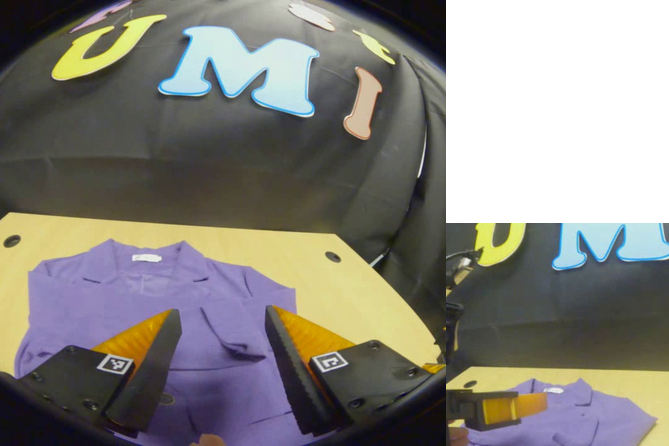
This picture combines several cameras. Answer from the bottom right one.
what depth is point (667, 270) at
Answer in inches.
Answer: 19.2 in.
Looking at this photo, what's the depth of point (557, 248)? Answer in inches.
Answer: 24.7 in.
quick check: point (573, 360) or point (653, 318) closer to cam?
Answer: Point (653, 318).
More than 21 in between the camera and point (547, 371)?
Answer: Yes.
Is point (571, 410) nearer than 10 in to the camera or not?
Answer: No.
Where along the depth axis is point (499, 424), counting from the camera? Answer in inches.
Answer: 8.1 in.
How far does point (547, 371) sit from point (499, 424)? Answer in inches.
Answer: 20.6 in.
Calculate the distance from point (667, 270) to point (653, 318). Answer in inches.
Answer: 6.2 in.
